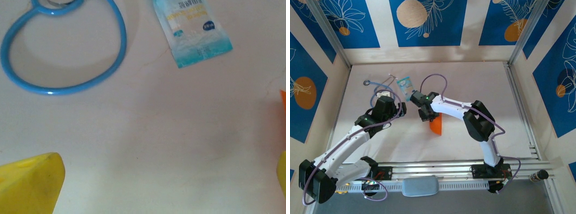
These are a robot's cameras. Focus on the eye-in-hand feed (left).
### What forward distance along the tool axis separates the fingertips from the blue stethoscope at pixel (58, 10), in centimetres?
24.3 centimetres in the pointing direction.

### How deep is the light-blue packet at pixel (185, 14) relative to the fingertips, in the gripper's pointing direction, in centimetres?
Approximately 28.0 centimetres.

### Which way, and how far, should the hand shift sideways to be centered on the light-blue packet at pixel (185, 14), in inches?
1.0 inches right, more or less.

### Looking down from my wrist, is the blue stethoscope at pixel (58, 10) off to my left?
yes

